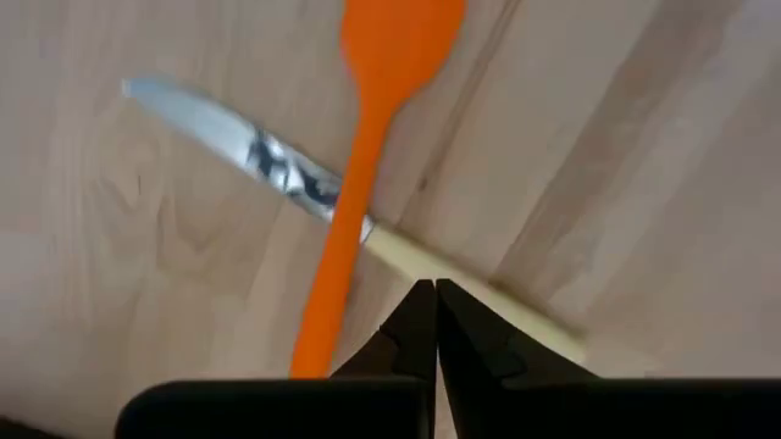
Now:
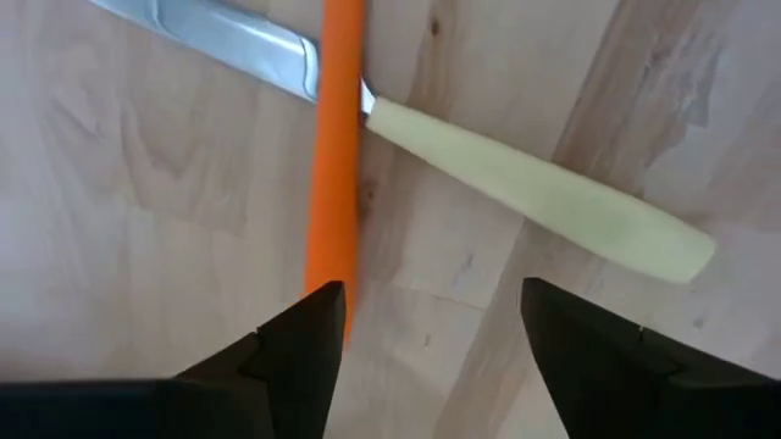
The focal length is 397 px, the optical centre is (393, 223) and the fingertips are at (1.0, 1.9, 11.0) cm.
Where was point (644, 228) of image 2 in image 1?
[532, 332]
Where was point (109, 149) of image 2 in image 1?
[143, 221]
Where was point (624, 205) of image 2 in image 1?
[519, 314]
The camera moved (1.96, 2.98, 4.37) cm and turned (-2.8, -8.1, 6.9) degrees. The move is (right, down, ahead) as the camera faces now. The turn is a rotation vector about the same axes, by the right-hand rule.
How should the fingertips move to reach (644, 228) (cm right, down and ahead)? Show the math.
In image 1: (532, 332)
Lens distortion: small
Corrected for the turn = (532, 332) rotated by (2.8, 8.1, -6.9) degrees = (609, 296)
Parallax in y = 296 − 228 = 68 px
Pixels from centre = 296 − 223 = 73 px
Depth = (focal length × move down − pixels from centre × move ahead) ÷ parallax = (397 × 2.98 − 73 × 4.37) ÷ 68 = (1183.06 − 319.01) ÷ 68 = 864.05 ÷ 68 = 12.7 cm
Right of the camera = (x − centre x) × depth ÷ focal length = (644 − 393) × 12.7 ÷ 397 = 8.0 cm
Down from the camera = (y − centre y) × depth ÷ focal length = (228 − 223) × 12.7 ÷ 397 = 0.2 cm
Offset = (right, down, depth) − fingertips = (8.0, 0.2, 12.7) − (1.0, 1.9, 11.0) = (7.0, -1.7, 1.7) cm
Between the fingers? no
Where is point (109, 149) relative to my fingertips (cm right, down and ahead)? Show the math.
In image 1: (143, 221)
Lens distortion: small
Corrected for the turn = (143, 221) rotated by (2.8, 8.1, -6.9) degrees = (216, 227)
Parallax in x = 216 − 109 = 107 px
Pixels from centre = 216 − 393 = -177 px
Depth = (focal length × move right − pixels from centre × move ahead) ÷ parallax = (397 × 1.96 − (-177) × 4.37) ÷ 107 = (778.12 − (-773.49)) ÷ 107 = 1551.61 ÷ 107 = 14.5 cm
Right of the camera ≈ -10.6 cm
Down from the camera ≈ -2.8 cm
Offset = (right, down, depth) − fingertips = (-10.6, -2.8, 14.5) − (1.0, 1.9, 11.0) = (-11.6, -4.7, 3.5) cm
Between the fingers? no
